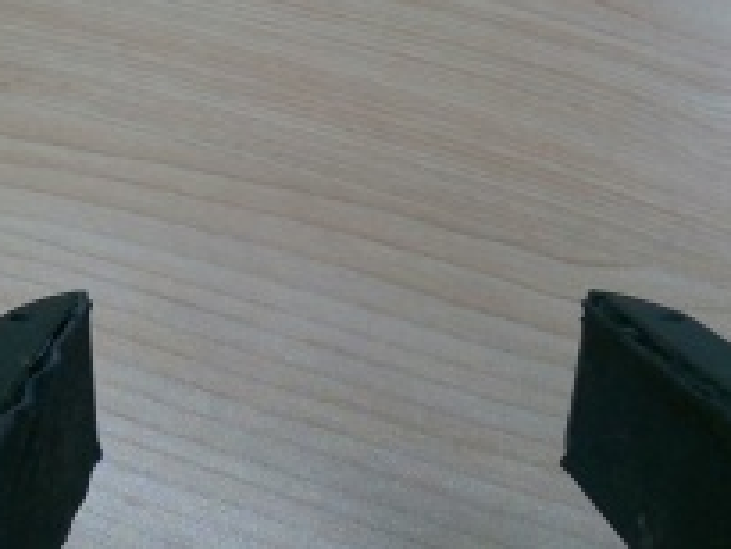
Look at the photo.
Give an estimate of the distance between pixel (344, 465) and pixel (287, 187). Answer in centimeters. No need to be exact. ~7 centimeters
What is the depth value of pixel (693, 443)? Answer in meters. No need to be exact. It's about 0.08 meters away.
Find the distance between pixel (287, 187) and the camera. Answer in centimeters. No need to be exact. The camera is 18 centimeters from pixel (287, 187).
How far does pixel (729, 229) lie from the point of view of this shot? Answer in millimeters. It's roughly 181 millimeters from the lens.
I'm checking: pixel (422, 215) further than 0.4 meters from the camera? no
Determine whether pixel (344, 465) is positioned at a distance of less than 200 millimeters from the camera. yes
